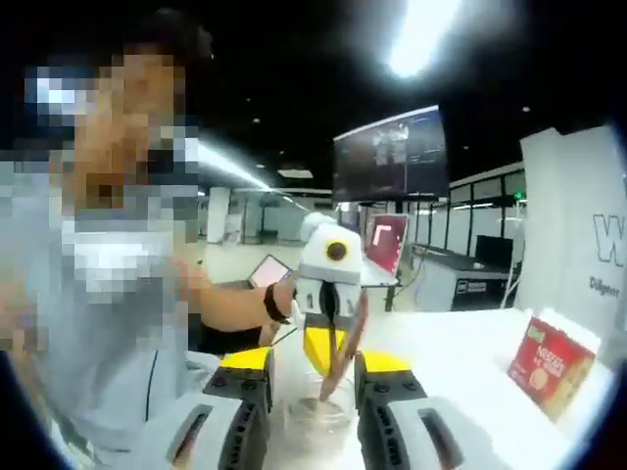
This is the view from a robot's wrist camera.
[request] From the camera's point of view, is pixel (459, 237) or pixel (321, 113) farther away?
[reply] The farther one is pixel (459, 237).
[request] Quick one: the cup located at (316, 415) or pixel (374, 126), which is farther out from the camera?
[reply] That's pixel (374, 126).
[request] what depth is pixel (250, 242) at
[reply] Around 4.74 metres.
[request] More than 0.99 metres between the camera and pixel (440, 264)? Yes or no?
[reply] yes
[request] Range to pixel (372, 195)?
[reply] Looks like 0.80 metres.
